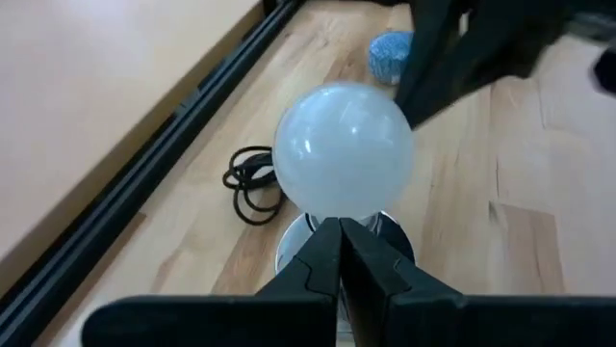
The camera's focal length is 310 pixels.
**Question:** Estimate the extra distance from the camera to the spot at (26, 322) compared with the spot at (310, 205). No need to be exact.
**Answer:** ~87 mm.

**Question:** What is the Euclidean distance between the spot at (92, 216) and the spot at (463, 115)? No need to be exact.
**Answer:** ~354 mm.

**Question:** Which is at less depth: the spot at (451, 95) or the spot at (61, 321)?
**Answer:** The spot at (451, 95).

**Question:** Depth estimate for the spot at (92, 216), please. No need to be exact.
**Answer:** ~260 mm.

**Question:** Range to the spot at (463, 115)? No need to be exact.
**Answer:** ~311 mm.

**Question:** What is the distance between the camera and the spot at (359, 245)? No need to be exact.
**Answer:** ~81 mm.

